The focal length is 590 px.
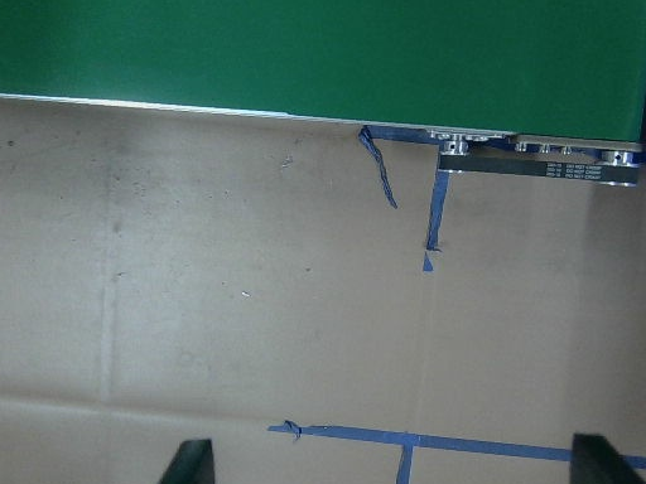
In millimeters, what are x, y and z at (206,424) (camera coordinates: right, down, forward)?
(-94, 148, 479)

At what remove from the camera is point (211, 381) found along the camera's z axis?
474 mm

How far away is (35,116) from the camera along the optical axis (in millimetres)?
455

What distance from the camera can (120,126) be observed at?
0.45 metres

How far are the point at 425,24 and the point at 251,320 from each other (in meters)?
0.25

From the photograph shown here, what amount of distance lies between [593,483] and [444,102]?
0.900 ft

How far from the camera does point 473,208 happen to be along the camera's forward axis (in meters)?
0.44

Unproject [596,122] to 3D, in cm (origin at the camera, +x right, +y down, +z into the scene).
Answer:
(17.0, -7.4, 35.8)

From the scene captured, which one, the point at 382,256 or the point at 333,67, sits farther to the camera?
the point at 382,256

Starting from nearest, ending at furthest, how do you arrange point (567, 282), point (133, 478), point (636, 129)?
1. point (636, 129)
2. point (567, 282)
3. point (133, 478)

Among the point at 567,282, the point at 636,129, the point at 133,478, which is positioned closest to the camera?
the point at 636,129

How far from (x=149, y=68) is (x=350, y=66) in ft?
0.41

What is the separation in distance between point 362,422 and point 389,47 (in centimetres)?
28.7

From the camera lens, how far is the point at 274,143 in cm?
44.6

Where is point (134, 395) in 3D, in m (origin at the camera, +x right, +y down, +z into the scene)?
(-0.152, 0.124, 0.480)

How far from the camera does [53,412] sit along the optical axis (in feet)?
1.60

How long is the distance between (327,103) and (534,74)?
0.13 metres

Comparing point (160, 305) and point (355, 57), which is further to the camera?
point (160, 305)

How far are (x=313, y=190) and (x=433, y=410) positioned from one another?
0.651 feet

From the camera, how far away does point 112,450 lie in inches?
19.21

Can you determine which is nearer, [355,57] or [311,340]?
[355,57]

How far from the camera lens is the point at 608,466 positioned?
0.12 meters

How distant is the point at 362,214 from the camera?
44.9 centimetres
